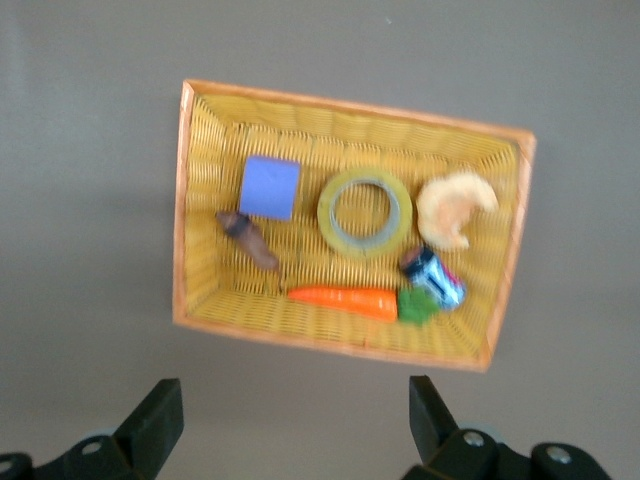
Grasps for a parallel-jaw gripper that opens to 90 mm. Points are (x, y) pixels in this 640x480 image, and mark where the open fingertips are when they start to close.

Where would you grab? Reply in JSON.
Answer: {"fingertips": [[238, 189], [300, 209]]}

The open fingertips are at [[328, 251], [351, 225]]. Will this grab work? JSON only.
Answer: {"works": true}

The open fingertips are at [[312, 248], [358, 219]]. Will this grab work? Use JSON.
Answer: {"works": true}

